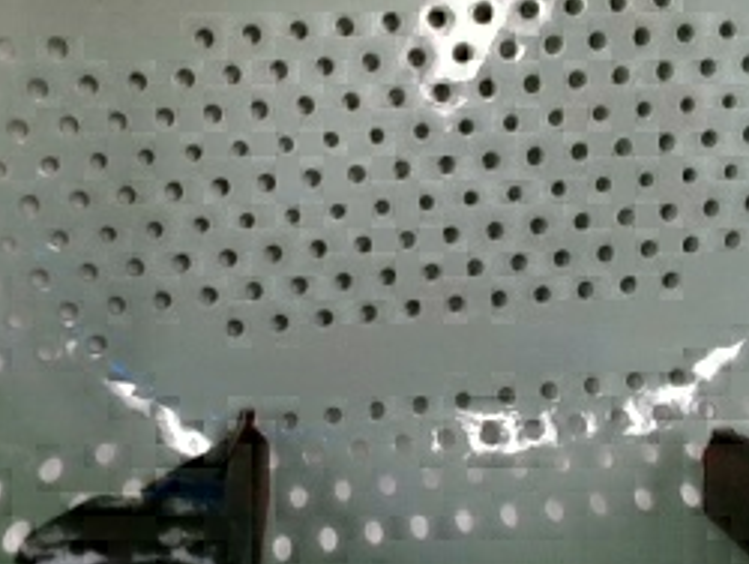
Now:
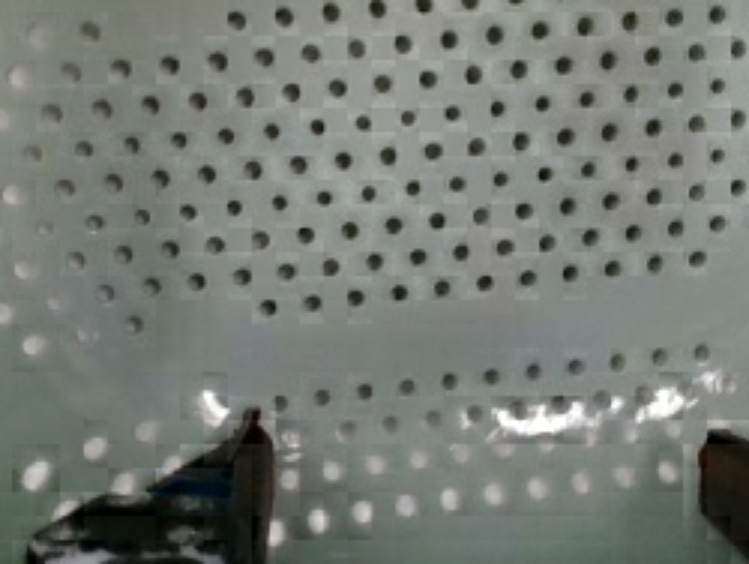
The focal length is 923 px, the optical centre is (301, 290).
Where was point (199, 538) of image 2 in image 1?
on the gripper
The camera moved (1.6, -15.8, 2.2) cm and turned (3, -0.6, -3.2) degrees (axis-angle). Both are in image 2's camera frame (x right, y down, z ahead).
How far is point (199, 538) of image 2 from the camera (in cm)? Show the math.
In image 1: it moves with the camera, so can't triangulate
Estimated depth ≈ 11.5 cm
